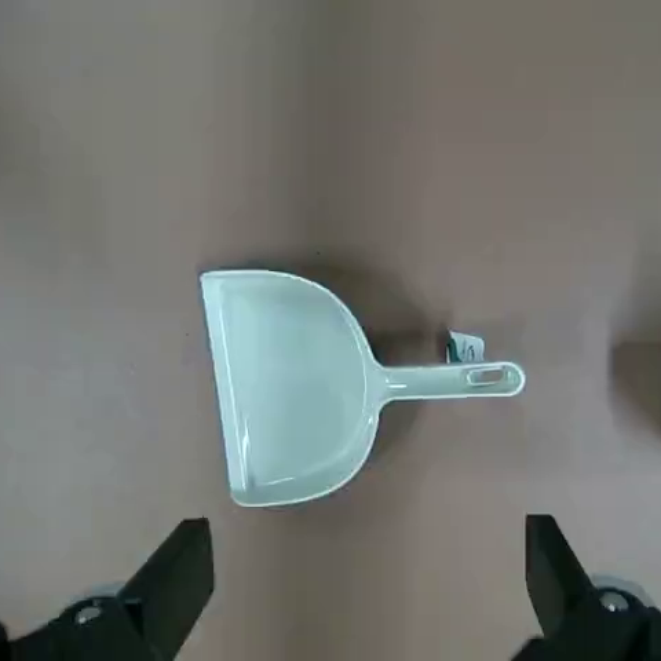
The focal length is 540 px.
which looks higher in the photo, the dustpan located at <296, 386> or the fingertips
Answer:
The dustpan located at <296, 386>
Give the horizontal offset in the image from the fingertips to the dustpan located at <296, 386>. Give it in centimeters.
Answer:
Left: 10 centimetres
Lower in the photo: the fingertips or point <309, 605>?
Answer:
Point <309, 605>
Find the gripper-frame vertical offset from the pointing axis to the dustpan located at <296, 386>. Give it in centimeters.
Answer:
Down: 4 centimetres
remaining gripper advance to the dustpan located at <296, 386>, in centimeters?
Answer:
38 centimetres
